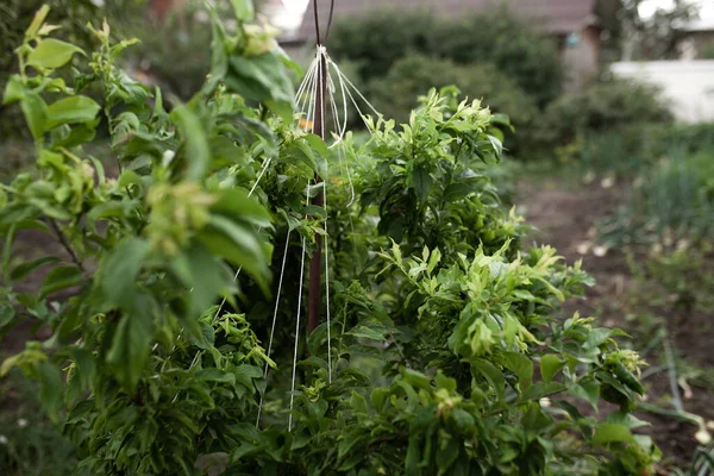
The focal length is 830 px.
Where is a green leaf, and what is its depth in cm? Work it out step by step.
Location: (130, 349)
Edges: (124, 387), (136, 314)
Apparent span = sqrt((136 - 124)^2 + (387 - 314)^2) = 74 px
Real span ≈ 7.7 cm
Distance = focal length * real span / apparent span = 830 * 7.7 / 74 = 86.4 cm
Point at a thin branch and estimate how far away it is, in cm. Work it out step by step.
Location: (67, 244)
Edges: (50, 218), (85, 271)
Apparent span = sqrt((85 - 50)^2 + (271 - 218)^2) = 64 px
Real span ≈ 7.9 cm
Distance = focal length * real span / apparent span = 830 * 7.9 / 64 = 102.5 cm
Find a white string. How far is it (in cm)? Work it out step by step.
Location: (298, 324)
Edges: (288, 428), (307, 183)
Apparent span = sqrt((307 - 288)^2 + (428 - 183)^2) = 246 px
Real span ≈ 37.5 cm
Distance = focal length * real span / apparent span = 830 * 37.5 / 246 = 126.5 cm
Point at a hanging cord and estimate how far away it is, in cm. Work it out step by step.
Location: (275, 319)
Edges: (256, 426), (289, 229)
Apparent span = sqrt((289 - 256)^2 + (426 - 229)^2) = 200 px
Real span ≈ 31.0 cm
Distance = focal length * real span / apparent span = 830 * 31.0 / 200 = 128.7 cm
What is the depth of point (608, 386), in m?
1.10
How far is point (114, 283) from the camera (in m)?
0.82
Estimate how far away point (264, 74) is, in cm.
92.8
